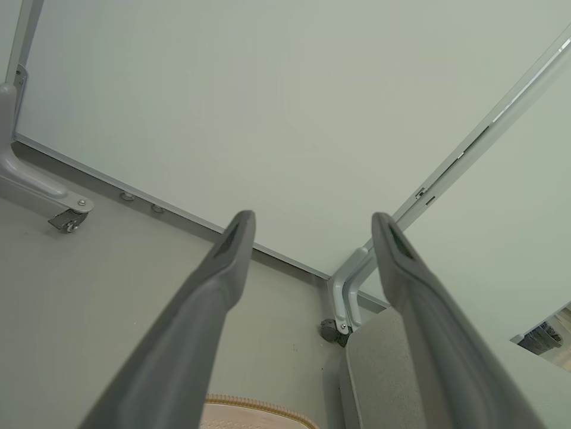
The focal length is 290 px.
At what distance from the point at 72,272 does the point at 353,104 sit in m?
0.706

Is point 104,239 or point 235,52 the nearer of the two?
point 235,52

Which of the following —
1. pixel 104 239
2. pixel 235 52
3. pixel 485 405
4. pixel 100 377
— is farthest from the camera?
pixel 104 239

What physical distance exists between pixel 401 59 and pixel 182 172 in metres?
0.586

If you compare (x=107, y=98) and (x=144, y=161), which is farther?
(x=144, y=161)

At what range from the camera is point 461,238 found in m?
0.927

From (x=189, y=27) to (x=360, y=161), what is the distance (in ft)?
1.609

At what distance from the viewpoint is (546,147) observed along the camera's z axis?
76.0 cm

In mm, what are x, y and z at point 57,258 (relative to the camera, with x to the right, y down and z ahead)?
(-463, 89, 612)

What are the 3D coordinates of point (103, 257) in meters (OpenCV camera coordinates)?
(-0.404, 0.094, 0.671)

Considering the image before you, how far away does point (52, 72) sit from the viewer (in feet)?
1.983

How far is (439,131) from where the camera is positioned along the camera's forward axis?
72.3 cm

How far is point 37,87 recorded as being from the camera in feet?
2.029

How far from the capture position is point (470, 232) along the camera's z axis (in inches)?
36.00

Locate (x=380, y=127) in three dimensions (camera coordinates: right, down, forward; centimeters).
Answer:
(24.1, -22.1, 70.9)

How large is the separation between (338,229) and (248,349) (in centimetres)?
41.2

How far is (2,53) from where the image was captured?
0.464m

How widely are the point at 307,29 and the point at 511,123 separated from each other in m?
0.589

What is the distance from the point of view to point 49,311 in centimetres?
53.6

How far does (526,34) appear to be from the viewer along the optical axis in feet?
1.965

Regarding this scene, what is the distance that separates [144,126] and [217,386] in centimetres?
58.3

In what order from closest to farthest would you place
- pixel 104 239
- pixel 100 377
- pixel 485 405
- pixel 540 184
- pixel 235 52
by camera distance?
pixel 485 405 < pixel 100 377 < pixel 235 52 < pixel 104 239 < pixel 540 184
